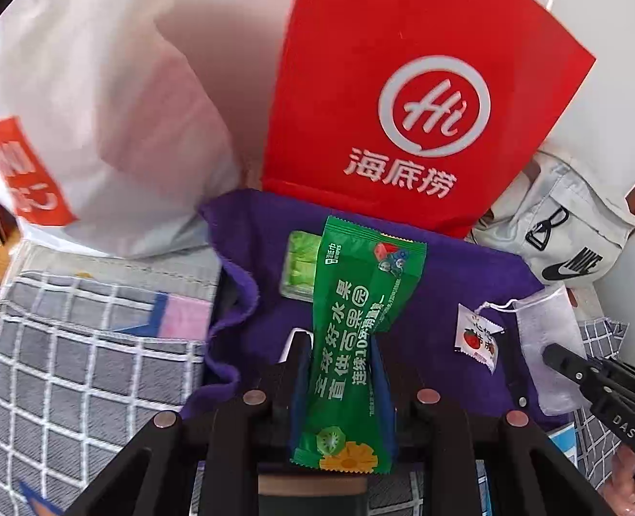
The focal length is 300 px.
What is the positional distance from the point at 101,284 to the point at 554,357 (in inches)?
14.53

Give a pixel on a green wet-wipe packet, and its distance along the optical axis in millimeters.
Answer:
(361, 317), 112 millimeters

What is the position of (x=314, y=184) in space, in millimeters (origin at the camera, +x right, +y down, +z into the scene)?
(-3, -63, 250)

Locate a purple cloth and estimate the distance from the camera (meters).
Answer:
[422, 331], 0.251 meters

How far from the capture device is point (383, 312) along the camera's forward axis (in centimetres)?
11.2

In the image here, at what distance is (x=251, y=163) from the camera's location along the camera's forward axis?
0.873 feet

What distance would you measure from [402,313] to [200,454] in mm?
223

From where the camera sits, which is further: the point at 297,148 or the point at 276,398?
the point at 297,148

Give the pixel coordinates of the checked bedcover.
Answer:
[70, 365]

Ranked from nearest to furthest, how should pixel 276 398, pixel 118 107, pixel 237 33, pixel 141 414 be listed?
pixel 276 398
pixel 118 107
pixel 141 414
pixel 237 33

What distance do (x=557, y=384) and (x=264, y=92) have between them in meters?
0.385

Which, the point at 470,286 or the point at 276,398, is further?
the point at 470,286

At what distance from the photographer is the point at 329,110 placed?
0.622 ft

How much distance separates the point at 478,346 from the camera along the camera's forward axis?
24.7cm

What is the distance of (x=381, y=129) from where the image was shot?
199 mm

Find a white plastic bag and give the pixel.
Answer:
[94,114]

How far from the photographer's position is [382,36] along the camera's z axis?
0.463 feet

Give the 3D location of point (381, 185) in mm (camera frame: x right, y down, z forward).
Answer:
(54, -62, 243)

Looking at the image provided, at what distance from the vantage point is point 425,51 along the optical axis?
145 millimetres

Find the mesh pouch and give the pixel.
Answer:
[545,341]

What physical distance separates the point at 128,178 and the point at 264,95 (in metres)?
0.190

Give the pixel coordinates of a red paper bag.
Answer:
(417, 100)

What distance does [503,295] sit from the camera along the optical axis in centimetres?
29.0
